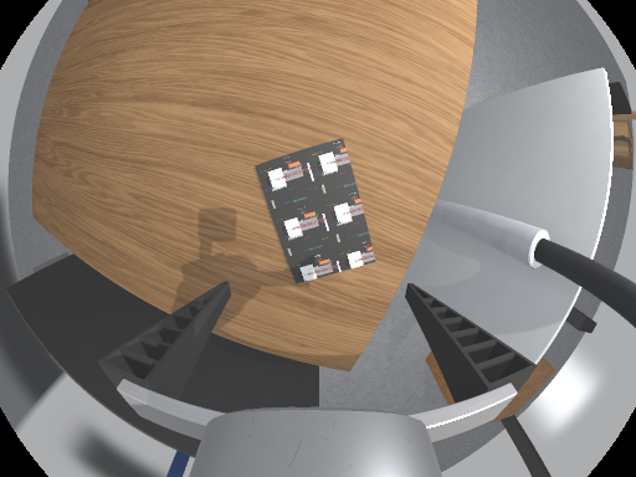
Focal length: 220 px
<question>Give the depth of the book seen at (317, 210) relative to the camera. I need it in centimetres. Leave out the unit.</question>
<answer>30.2</answer>
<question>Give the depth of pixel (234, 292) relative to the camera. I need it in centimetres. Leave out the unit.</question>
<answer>35.3</answer>
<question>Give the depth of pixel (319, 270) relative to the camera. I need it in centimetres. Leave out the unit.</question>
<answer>32.5</answer>
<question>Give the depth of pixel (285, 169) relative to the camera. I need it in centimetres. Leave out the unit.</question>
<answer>28.7</answer>
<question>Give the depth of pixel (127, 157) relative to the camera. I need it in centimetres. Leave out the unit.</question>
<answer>28.6</answer>
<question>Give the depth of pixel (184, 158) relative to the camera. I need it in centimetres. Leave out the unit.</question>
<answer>29.3</answer>
